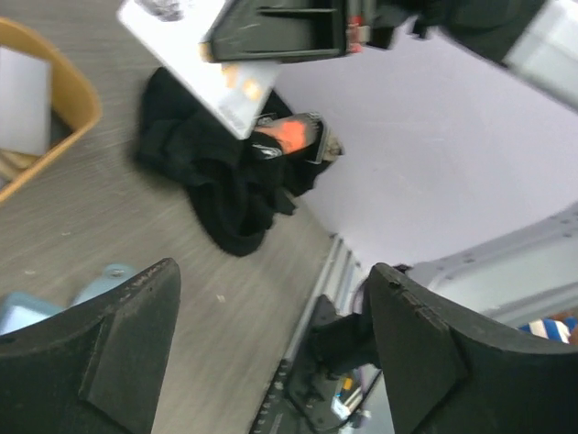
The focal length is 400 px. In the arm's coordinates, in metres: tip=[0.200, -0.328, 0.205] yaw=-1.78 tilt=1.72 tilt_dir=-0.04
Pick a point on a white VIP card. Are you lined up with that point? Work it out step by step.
White VIP card: at (170, 23)
Where the gripper would land, going straight down: (36, 428)
Gap right in the picture ≈ -0.082 m, after correcting for the viewing angle (in raw pixels, the point is right of the landing spot)
Gap up in the picture ≈ 0.085 m
Picture right, in the arm's axes = (cos(yaw), sin(yaw)) = (cos(-1.78), sin(-1.78)) = (-0.208, -0.978)
Picture up, in the arm's axes = (-sin(yaw), cos(yaw)) = (0.978, -0.208)
Move = gap right · picture right + gap up · picture up = -0.082 · (-0.208, -0.978) + 0.085 · (0.978, -0.208) = (0.100, 0.063) m
Goal = tip + move = (0.200, -0.328) + (0.100, 0.063) = (0.300, -0.265) m
Length of the move = √(0.100² + 0.063²) = 0.118 m
Lined up (within 0.02 m)? 0.118 ≥ 0.02, so no
